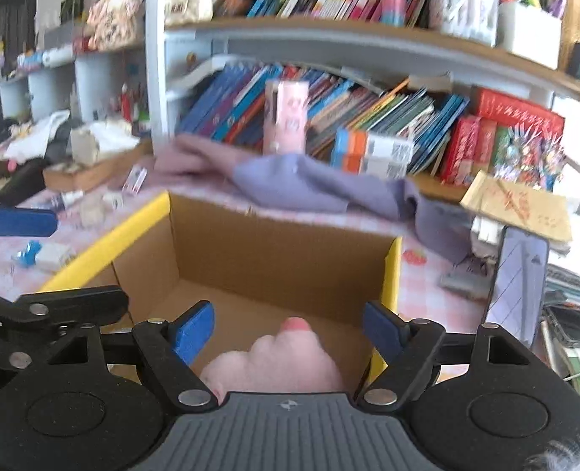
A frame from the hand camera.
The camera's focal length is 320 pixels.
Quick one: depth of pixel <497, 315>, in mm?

294mm

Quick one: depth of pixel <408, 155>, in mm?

546mm

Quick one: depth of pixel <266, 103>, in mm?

565mm

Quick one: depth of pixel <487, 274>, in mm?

393mm

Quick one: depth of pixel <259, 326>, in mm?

324mm

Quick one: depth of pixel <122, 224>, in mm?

262mm

